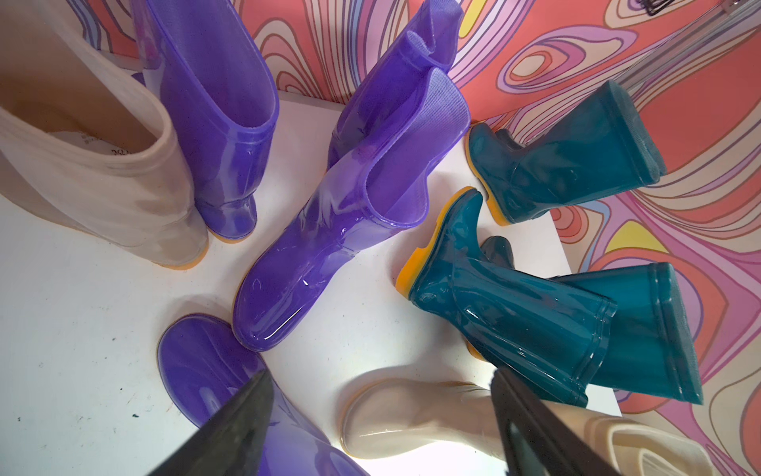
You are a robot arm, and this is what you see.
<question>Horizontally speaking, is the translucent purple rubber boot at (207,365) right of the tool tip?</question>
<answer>nope</answer>
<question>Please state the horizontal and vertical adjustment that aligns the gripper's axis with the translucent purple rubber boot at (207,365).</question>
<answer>17.8 cm to the left / 14.7 cm down</answer>
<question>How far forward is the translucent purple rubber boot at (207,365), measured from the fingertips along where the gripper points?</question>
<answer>about 12.3 cm</answer>
